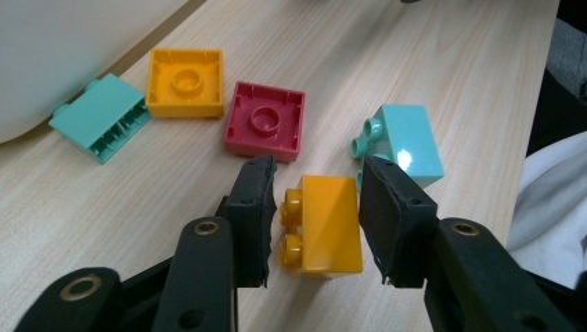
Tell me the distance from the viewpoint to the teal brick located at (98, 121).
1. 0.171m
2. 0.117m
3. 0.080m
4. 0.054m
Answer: 2
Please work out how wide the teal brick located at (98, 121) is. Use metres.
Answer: 0.031m.
